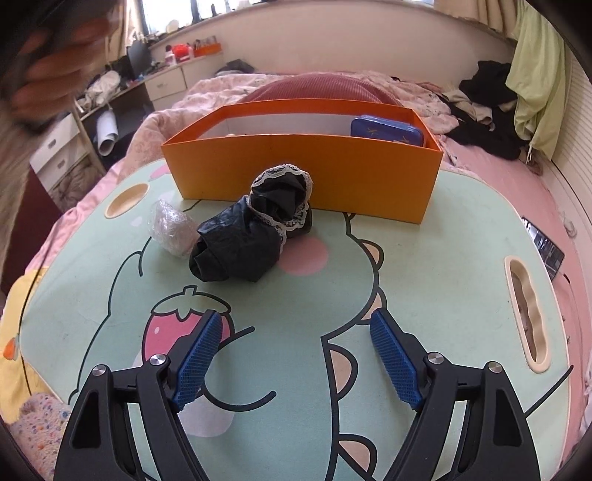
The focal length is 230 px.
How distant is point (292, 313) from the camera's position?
0.131m

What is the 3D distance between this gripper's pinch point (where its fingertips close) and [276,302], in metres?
0.016

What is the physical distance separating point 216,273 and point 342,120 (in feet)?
0.707

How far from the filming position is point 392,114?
0.682ft

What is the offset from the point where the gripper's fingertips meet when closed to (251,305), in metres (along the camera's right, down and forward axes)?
(-0.028, -0.004, 0.007)

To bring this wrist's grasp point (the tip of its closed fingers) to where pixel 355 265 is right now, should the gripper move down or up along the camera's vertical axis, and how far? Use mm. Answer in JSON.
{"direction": "up", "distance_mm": 27}

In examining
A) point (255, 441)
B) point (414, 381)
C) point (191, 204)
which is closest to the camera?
point (414, 381)

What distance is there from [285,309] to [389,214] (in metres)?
0.112

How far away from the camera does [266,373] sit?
0.353ft

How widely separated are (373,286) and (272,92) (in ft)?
0.956

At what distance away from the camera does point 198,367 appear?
0.080 meters

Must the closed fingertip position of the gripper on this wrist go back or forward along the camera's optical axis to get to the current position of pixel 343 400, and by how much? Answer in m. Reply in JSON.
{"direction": "back", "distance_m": 0.034}

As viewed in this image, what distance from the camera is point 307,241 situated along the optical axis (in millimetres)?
168

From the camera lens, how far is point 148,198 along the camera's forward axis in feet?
0.775

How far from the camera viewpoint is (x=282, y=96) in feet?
0.860

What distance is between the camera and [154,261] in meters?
0.165

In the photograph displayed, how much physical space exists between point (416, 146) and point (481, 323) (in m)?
0.127

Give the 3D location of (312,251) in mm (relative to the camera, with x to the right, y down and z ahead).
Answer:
(11, 0, 161)

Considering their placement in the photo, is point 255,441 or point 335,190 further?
point 335,190

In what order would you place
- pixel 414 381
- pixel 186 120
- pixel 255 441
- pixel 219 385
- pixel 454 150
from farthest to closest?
1. pixel 454 150
2. pixel 186 120
3. pixel 219 385
4. pixel 255 441
5. pixel 414 381

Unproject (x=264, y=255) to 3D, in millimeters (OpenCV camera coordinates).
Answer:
(-20, 3, 142)

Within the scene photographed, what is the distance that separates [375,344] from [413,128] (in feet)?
0.526

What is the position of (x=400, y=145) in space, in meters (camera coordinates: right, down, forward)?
(0.069, -0.070, 0.128)

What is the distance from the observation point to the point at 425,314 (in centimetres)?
12.2

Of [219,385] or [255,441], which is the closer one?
[255,441]

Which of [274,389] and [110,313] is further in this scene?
[110,313]

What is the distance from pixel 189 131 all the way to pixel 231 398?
0.249 meters
